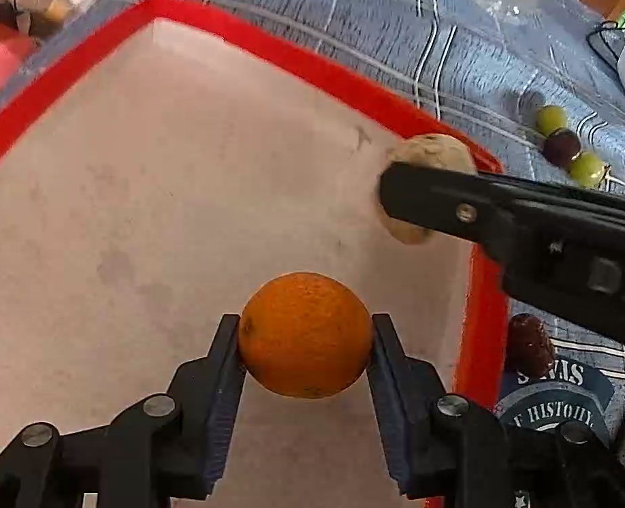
Operator: What's the camera's distance to the point at (335, 193), in inches? Roughly is fine. Format: JSON
Robot: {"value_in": 7}
Operator: Depth reading at the point at (313, 47), in inches? Roughly is fine. Format: JSON
Robot: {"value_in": 9}
Operator: I want to know how far the point at (100, 211) is from the camera. [inches] Roughly is fine. Format: JSON
Robot: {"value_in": 6}
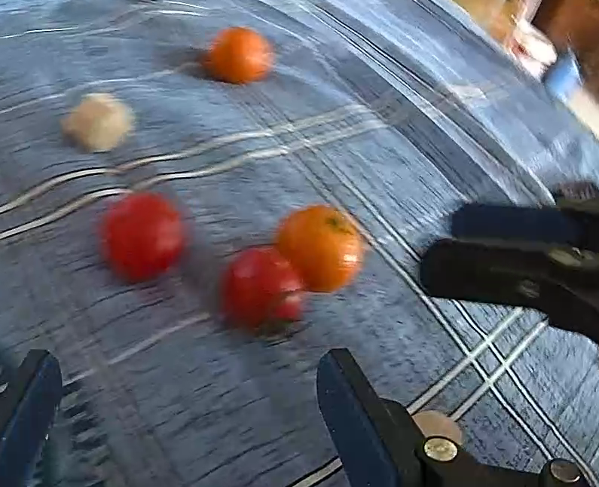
Operator: What's the camera's distance to the point at (32, 214), in inches? Roughly is fine. Format: JSON
Robot: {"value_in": 7}
Operator: Depth reading at the point at (402, 60), in inches? Roughly is fine. Format: JSON
Robot: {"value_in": 14}
Operator: I want to know how far the point at (556, 359) is from the camera. [inches] Roughly is fine. Format: JSON
Robot: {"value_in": 8}
